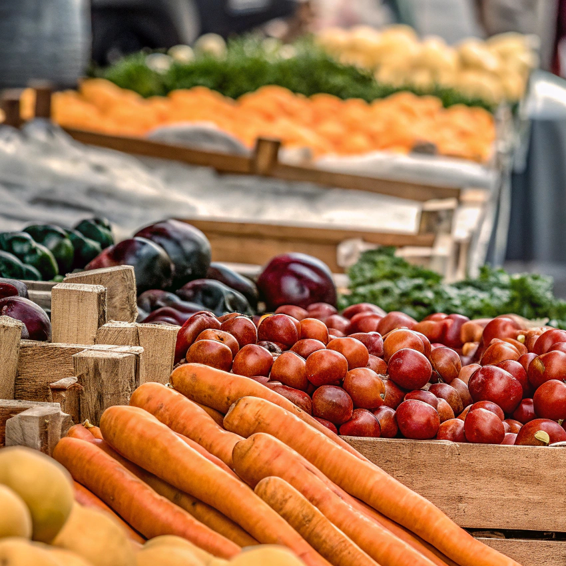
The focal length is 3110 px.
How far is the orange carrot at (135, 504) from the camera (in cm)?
245.3
